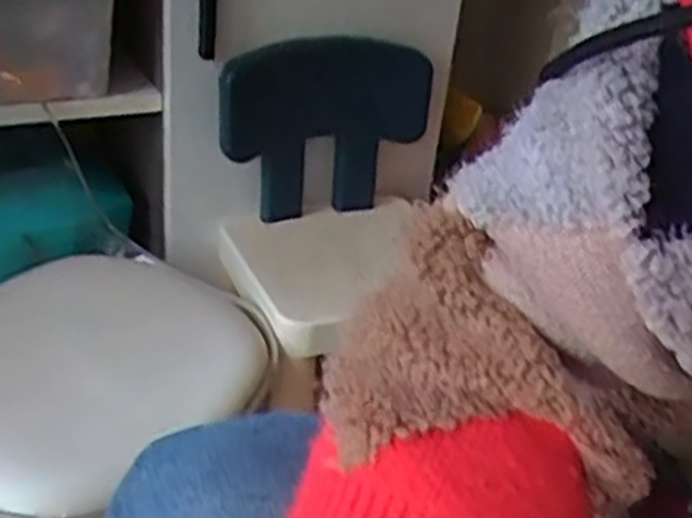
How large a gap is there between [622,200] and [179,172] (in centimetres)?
87.7

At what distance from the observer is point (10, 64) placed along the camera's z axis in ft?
2.789

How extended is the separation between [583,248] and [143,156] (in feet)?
2.679

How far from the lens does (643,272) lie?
25.5 cm

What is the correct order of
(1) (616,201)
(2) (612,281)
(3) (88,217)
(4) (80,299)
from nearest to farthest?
1. (1) (616,201)
2. (2) (612,281)
3. (4) (80,299)
4. (3) (88,217)

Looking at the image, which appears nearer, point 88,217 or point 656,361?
point 656,361

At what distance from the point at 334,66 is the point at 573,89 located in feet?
2.536

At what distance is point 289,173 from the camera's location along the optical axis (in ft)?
3.416

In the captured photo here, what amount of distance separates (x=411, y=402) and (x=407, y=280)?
0.154 ft

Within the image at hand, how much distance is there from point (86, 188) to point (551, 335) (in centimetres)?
80.5

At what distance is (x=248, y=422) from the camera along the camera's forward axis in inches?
14.98

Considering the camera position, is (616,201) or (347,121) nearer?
(616,201)

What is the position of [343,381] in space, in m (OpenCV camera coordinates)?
(-0.001, 0.042, 0.313)

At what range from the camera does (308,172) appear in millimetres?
1057

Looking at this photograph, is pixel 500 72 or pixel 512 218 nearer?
pixel 512 218

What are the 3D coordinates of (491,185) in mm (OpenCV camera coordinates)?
(49, -24, 301)

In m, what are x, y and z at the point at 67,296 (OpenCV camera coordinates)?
(-0.263, 0.035, 0.864)

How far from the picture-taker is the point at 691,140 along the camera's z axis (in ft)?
0.853

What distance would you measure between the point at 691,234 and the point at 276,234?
827 mm

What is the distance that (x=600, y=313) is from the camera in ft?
0.920

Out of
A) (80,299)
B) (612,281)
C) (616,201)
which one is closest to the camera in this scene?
(616,201)

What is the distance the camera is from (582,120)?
0.259 meters

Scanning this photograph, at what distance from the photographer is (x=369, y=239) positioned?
108.6 centimetres
